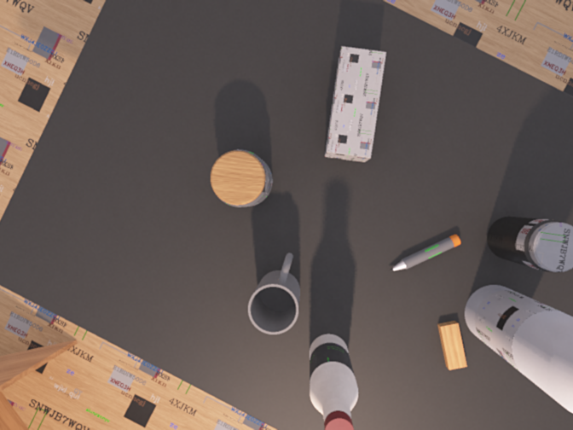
As far as I can tell, the mug at (275, 301) is 670 mm from the camera.
As far as I can tell, the bottle at (566, 357) is 416 mm from the camera.
As far as I can tell, the box at (355, 104) is 591 mm from the camera.
As far as I can tell, the marker at (427, 252) is 644 mm from the camera.
As far as I can tell, pixel (570, 390) is 409 mm from the camera.
As far as I can tell, pixel (78, 124) is 680 mm from the camera.
Looking through the camera, pixel (311, 153) is about 663 mm away.
